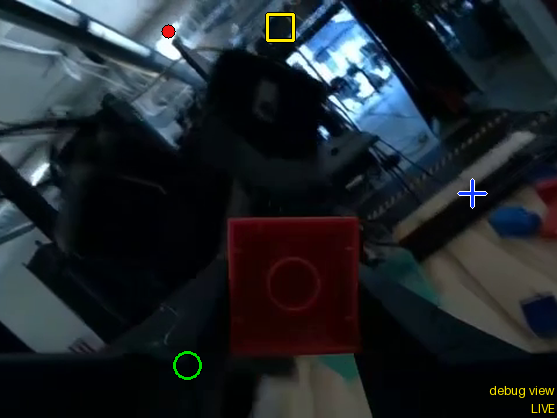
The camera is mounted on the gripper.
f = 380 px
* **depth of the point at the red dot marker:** 396 centimeters.
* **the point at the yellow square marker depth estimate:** 414 centimeters.
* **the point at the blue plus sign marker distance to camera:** 68 centimeters.
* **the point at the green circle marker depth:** 6 centimeters.
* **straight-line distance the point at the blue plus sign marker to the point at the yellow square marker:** 399 centimeters.
